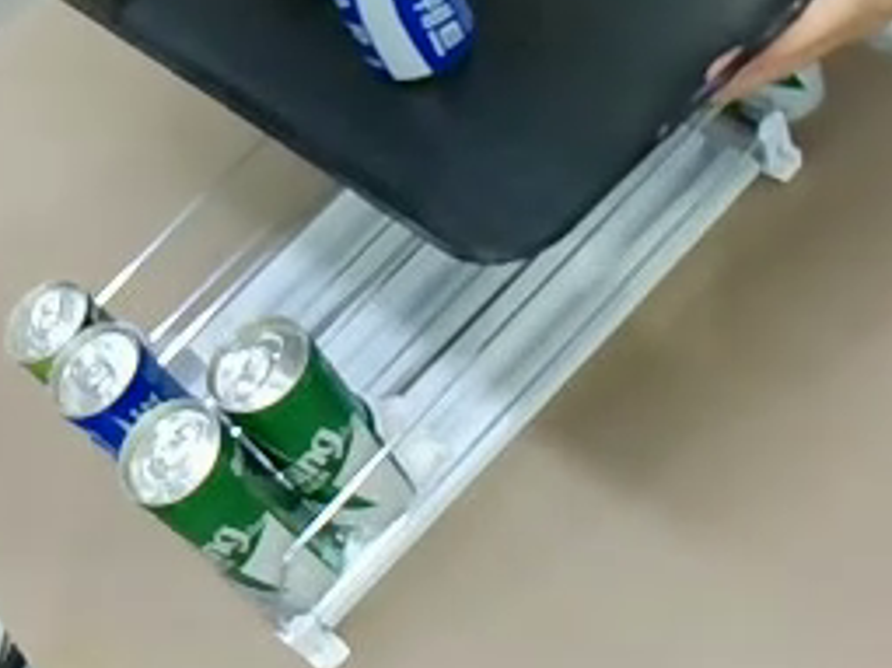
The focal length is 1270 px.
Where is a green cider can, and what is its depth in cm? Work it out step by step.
Pixel: (278, 386)
Edge pixels: (274, 463), (352, 393)
Span in pixels = √((352 − 274)² + (463 − 393)²) = 105 px
Physical span ≈ 4.7 cm
Depth = focal length × physical span ÷ span in pixels = 1270 × 4.7 ÷ 105 = 56.8 cm
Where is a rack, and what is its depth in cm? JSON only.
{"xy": [456, 344], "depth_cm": 69.3}
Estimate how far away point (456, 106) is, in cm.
56.0
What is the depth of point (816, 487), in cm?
58.7
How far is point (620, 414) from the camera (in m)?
0.643
